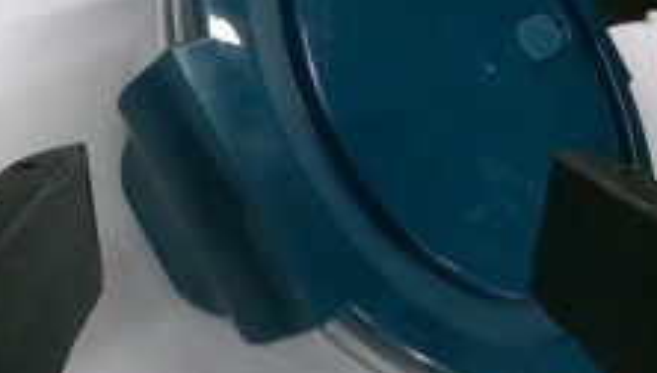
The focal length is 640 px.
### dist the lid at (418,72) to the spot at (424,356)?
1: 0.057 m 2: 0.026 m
1

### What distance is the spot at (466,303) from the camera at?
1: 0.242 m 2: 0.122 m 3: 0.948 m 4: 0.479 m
2

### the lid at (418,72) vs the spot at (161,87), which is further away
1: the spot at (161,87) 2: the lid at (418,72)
2

